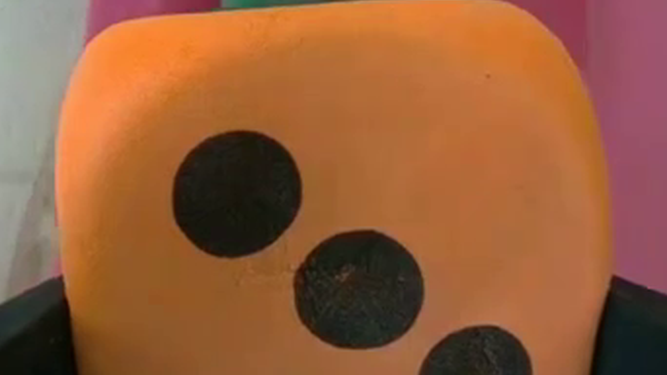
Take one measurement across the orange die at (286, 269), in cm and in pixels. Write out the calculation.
Real size ≈ 7.5 cm
Edges: (68, 286), (608, 245)
Size in pixels = √((608 - 68)² + (286 - 245)²) = 542 px
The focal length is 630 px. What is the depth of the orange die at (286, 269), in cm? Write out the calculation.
Depth = focal length · real size / size in pixels = 630 · 7.5 / 542 = 8.7 cm
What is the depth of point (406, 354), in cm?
8.8
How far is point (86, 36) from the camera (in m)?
0.22
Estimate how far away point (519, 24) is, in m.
0.09
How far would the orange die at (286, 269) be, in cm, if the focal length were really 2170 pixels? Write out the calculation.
Depth = focal length · real size / size in pixels = 2170 · 7.5 / 542 = 30.0 cm
